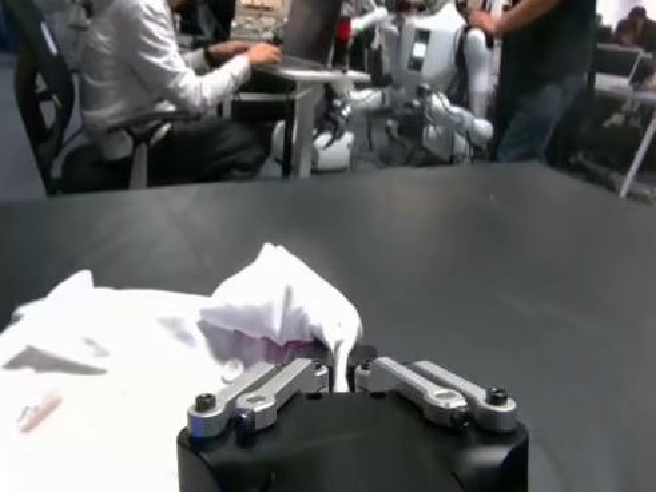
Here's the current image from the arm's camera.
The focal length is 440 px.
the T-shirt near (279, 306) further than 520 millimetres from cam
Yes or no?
No
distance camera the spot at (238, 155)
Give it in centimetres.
159 centimetres
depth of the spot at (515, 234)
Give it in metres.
0.51 metres
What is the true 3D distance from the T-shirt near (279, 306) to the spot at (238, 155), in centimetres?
140 centimetres
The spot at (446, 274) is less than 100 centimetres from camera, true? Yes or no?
Yes
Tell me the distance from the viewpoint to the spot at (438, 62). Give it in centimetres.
182 centimetres
